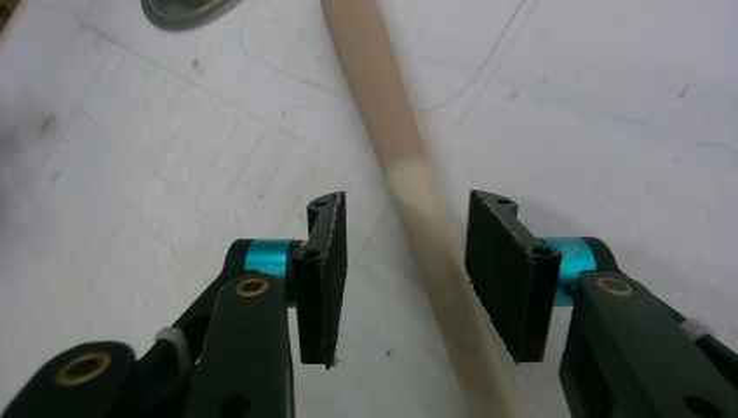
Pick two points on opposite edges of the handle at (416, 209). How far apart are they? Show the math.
Actual span ≈ 1.7 cm
Endpoints: (399, 216), (443, 200)
Span in the image = √((443 - 399)² + (216 - 200)²) = 47 px
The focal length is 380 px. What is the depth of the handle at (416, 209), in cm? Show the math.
Depth = focal length × actual span / span in the image = 380 × 1.7 / 47 = 13.7 cm
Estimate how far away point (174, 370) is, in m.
0.062
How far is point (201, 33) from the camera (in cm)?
22.5
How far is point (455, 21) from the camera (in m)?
0.149
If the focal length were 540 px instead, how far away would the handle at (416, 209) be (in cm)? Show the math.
Depth = focal length × actual span / span in the image = 540 × 1.7 / 47 = 19.5 cm
